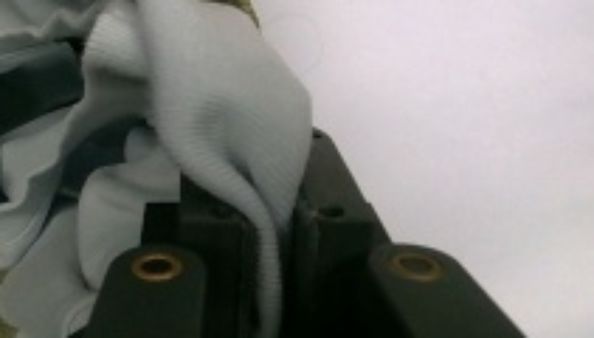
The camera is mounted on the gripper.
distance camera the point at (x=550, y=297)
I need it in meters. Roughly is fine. 0.46 meters from the camera.
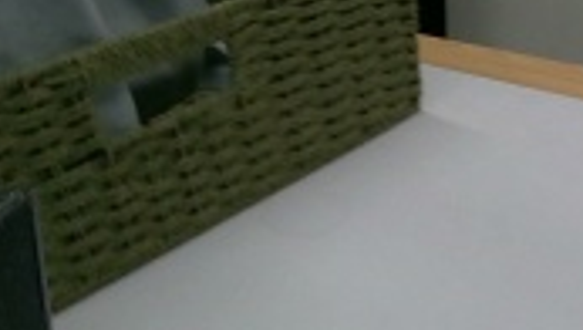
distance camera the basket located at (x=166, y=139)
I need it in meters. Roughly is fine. 0.38 meters from the camera.
